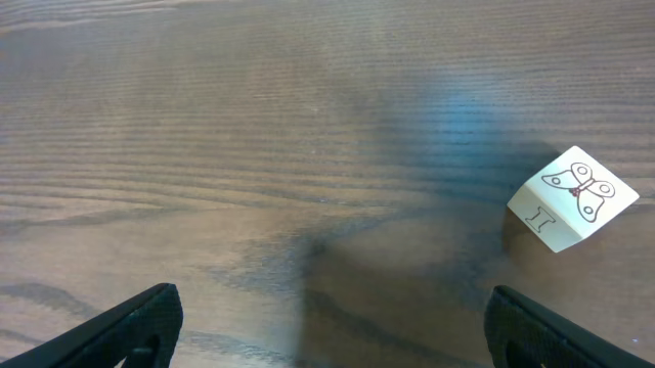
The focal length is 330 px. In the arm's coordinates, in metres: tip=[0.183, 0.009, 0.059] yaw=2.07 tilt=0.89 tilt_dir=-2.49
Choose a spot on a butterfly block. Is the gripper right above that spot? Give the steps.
Butterfly block: pixel (573, 199)
Where the gripper would land: (355, 314)
Error right in the image ~ 0.093 m
Error up in the image ~ 0.041 m
Image right, in the arm's axes = (cos(yaw), sin(yaw)) = (cos(2.07), sin(2.07)) = (-0.479, 0.878)
Image up, in the arm's axes = (-sin(yaw), cos(yaw)) = (-0.878, -0.479)
Move = error right * image right + error up * image up = 0.093 * (-0.479, 0.878) + 0.041 * (-0.878, -0.479) = (-0.081, 0.062) m
Target = tip + move = (0.183, 0.009) + (-0.081, 0.062) = (0.102, 0.071) m
Distance to move = sqrt((-0.081)**2 + 0.062**2) = 0.102 m
Lined up (within 0.02 m)? 0.102 >= 0.02, so no
